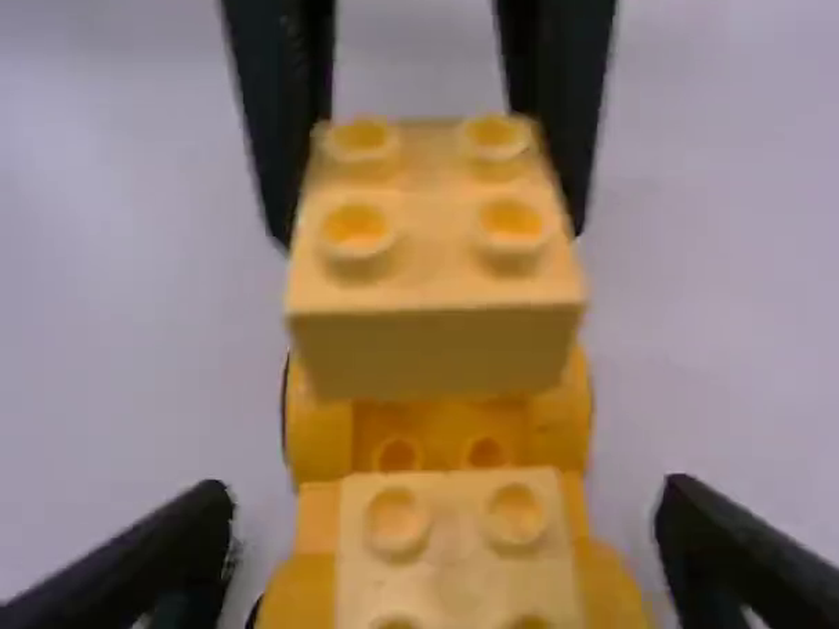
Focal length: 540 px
Question: Quick one: lateral offset from the jaws to the car located at (319, 433) in centimetres? Use a full sentence.
Answer: Centering the tool tip on the car located at (319, 433) calls for a sideways translation of 2.0 centimetres left.

Question: you're the gripper. is the yellow block located at (436, 351) less than 8 centimetres from your fingertips? True or false?
Answer: true

